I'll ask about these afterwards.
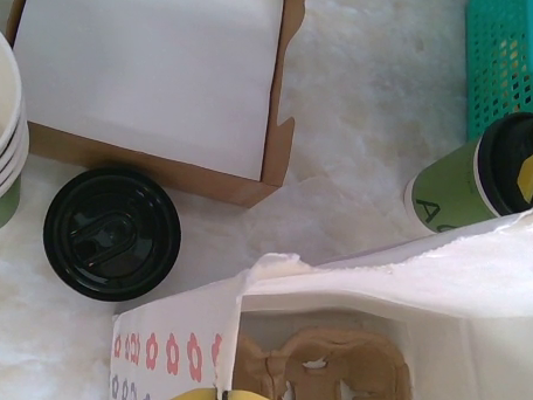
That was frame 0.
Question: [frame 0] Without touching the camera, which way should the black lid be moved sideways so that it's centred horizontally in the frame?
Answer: right

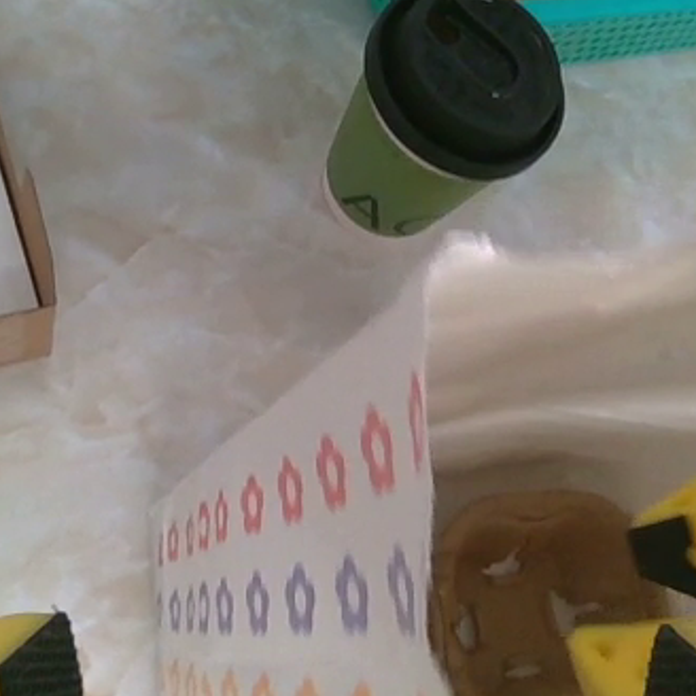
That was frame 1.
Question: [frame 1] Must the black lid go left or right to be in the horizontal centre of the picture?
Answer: left

